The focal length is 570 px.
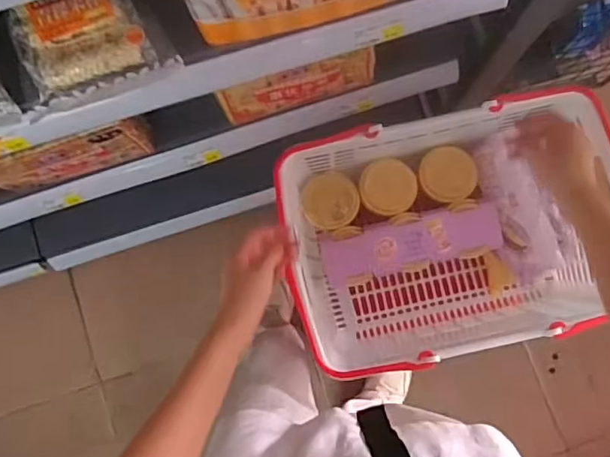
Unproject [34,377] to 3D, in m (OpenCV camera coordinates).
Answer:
(-0.608, 0.336, 1.311)

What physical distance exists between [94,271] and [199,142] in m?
0.577

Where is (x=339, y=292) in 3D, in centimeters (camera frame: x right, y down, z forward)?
(5.5, 10.1, 90.4)

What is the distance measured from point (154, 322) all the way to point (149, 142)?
0.626 meters

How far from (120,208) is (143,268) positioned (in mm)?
160

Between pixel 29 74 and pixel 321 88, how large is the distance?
386 millimetres

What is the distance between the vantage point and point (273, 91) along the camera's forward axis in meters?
0.808

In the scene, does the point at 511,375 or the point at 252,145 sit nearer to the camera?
the point at 252,145

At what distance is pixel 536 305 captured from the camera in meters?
0.856

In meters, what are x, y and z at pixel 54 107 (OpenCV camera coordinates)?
(-0.261, -0.126, 0.605)

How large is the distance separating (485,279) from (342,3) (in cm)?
49.5

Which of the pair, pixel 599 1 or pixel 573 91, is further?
pixel 599 1

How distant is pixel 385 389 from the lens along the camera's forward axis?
123.3 cm

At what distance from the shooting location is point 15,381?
130.8 cm

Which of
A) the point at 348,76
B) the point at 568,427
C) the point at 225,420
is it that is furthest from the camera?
the point at 568,427

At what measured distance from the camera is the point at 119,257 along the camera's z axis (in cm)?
132.1

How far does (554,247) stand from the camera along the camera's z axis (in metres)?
0.762

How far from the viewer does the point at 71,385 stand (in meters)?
1.313

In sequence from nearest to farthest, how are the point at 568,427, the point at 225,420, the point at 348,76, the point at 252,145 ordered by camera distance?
the point at 225,420 → the point at 348,76 → the point at 252,145 → the point at 568,427

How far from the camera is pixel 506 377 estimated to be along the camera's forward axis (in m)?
1.294

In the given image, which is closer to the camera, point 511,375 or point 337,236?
point 337,236

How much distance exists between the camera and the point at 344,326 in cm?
89.9

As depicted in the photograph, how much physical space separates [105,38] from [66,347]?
90.9cm
